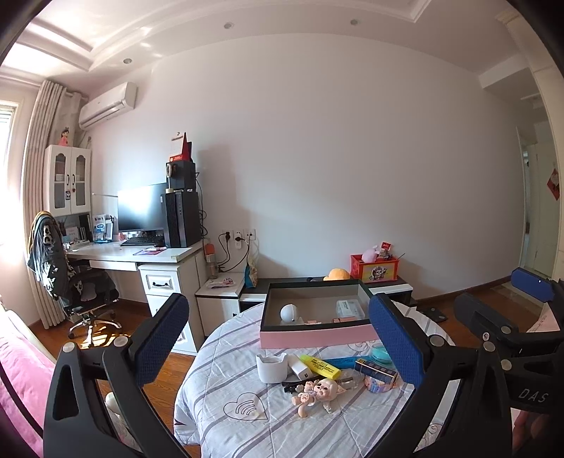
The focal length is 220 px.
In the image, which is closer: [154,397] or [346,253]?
[154,397]

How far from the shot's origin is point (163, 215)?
1311 millimetres

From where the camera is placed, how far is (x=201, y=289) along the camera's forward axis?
4.604 feet

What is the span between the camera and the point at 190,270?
1.314 m

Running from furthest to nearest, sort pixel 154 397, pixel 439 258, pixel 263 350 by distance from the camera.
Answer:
pixel 439 258
pixel 154 397
pixel 263 350

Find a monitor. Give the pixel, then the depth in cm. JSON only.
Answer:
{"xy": [141, 208], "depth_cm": 151.3}

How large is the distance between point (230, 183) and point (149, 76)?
1.549 metres

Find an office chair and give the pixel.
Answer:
[70,281]

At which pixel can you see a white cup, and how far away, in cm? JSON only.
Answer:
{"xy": [271, 366], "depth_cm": 31.3}

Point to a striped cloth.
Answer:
(246, 423)

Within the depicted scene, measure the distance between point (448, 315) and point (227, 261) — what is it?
2.026 m

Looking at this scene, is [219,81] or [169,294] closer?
[169,294]

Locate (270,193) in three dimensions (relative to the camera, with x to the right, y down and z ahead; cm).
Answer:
(-5.1, -28.7, 161.8)

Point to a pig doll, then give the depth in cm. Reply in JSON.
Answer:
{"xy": [315, 391], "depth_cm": 26.2}

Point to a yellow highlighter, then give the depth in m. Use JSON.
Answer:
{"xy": [319, 366], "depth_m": 0.320}

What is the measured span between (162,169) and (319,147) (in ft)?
4.334

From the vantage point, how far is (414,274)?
1642 millimetres

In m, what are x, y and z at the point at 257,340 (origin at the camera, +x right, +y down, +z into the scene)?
(-0.044, 0.248, 0.448)

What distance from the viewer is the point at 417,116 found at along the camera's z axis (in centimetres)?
145.7

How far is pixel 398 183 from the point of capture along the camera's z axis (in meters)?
1.553

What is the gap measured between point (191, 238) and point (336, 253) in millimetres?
1094

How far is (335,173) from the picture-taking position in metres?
1.575

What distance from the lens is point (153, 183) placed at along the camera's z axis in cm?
164.8
